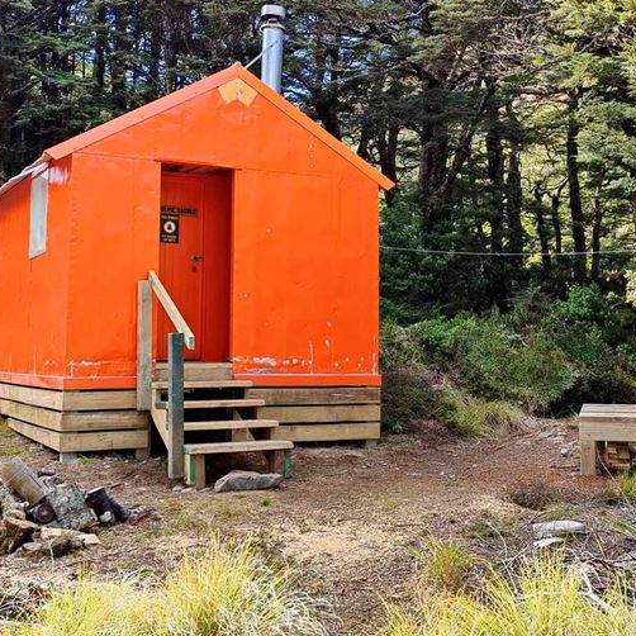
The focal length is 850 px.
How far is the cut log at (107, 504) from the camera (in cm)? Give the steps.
Endpoints: (96, 488), (118, 523)
True span: about 25.1 cm
Span in pixels = sqrt((118 - 96)^2 + (523 - 488)^2) = 41 px
Distance from the camera = focal length * true span / span in pixels = 850 * 25.1 / 41 = 520.4 cm
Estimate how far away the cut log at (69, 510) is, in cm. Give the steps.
Endpoints: (62, 484), (81, 530)
True span: about 28.7 cm
Span in pixels = sqrt((81 - 62)^2 + (530 - 484)^2) = 50 px
Distance from the camera = focal length * true span / span in pixels = 850 * 28.7 / 50 = 487.9 cm
